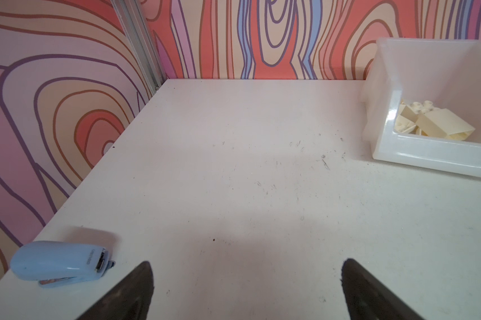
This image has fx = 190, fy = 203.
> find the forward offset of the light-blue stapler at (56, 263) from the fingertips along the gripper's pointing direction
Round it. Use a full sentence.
Projected onto the approach axis, the distance from the fingertips to the light-blue stapler at (56, 263) comes to 4 centimetres.
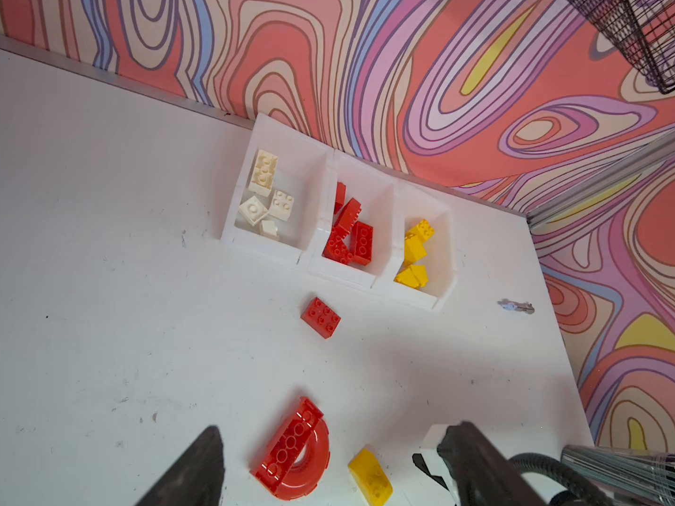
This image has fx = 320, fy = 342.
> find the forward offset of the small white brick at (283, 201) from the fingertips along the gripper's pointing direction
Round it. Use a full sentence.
Projected onto the approach axis, the distance from the fingertips to the small white brick at (283, 201) comes to 41 centimetres.
